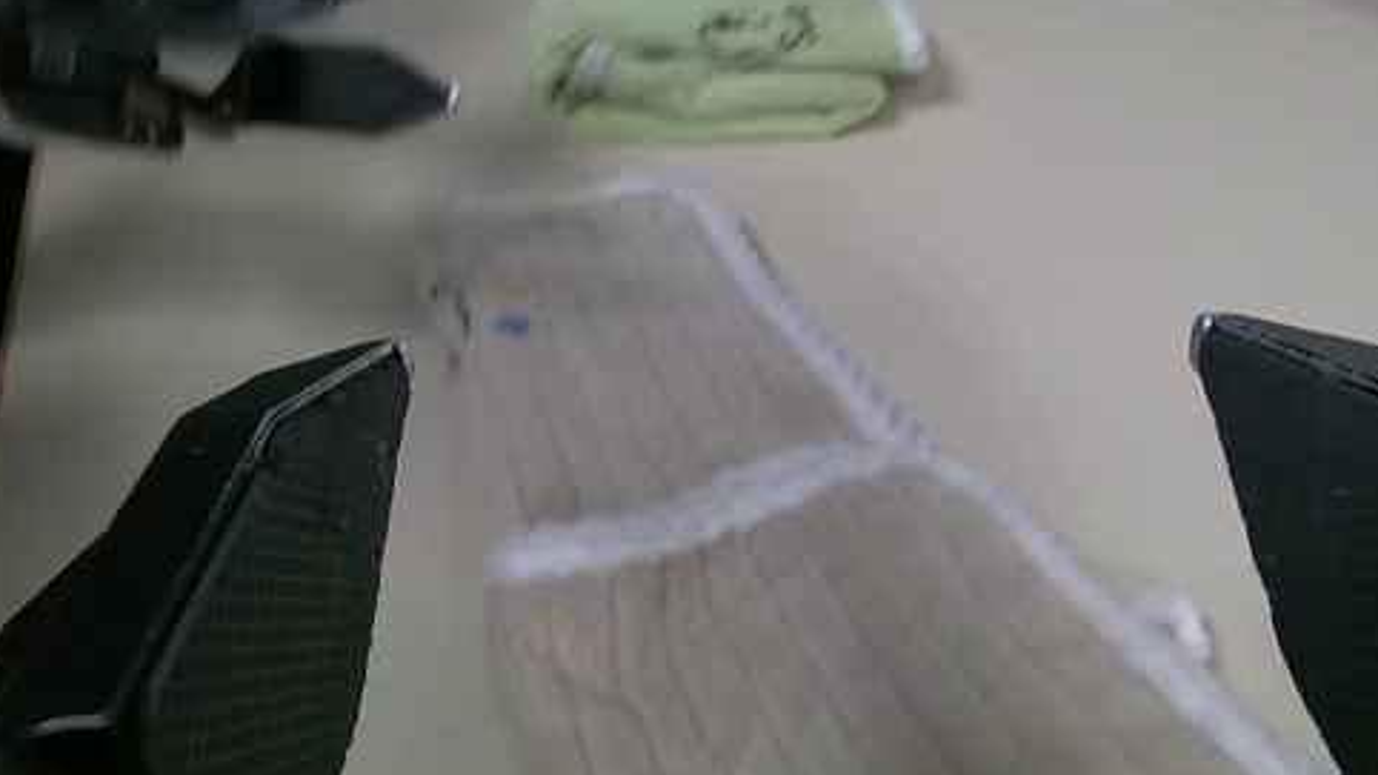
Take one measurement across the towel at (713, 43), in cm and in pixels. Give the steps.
True span ≈ 16.2 cm
Opposite edges: (533, 49), (925, 38)
Apparent span = √((925 - 533)² + (49 - 38)²) = 392 px
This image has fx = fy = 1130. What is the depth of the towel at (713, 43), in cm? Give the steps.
Distance = focal length · true span / apparent span = 1130 · 16.2 / 392 = 46.7 cm
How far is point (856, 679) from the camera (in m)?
0.24
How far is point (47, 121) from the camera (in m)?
0.30
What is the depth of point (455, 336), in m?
0.36
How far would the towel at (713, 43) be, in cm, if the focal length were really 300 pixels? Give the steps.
Distance = focal length · true span / apparent span = 300 · 16.2 / 392 = 12.4 cm
